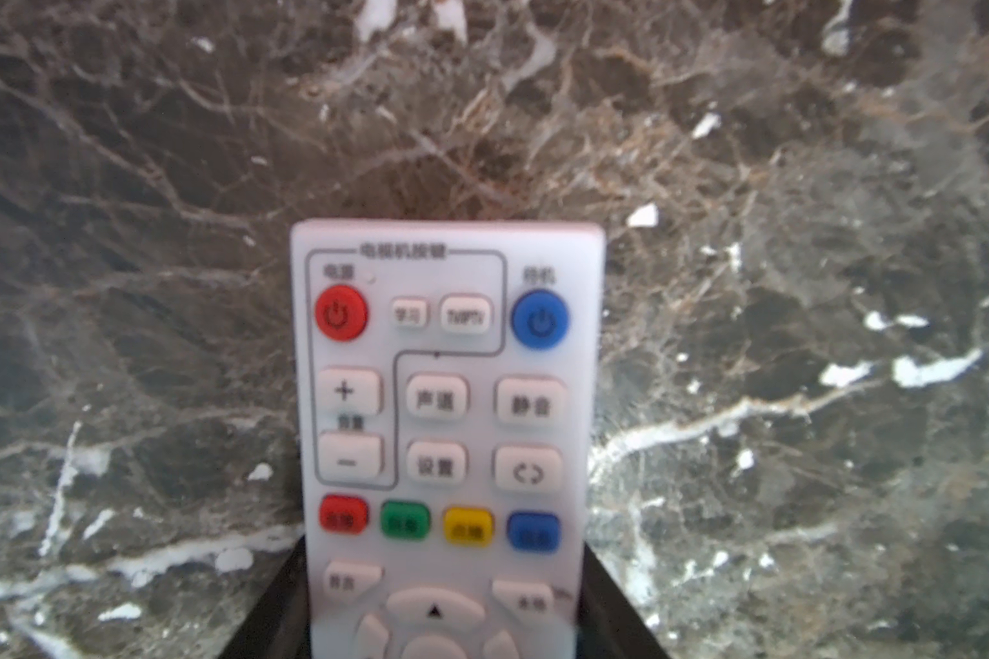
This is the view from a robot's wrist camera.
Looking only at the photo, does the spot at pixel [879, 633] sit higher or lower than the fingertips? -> Lower
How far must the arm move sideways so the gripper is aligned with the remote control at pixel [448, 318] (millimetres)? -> Right: 2 mm
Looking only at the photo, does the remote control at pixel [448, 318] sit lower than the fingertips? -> No
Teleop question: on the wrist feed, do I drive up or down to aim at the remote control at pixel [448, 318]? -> Up
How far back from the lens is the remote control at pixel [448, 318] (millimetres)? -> About 67 mm
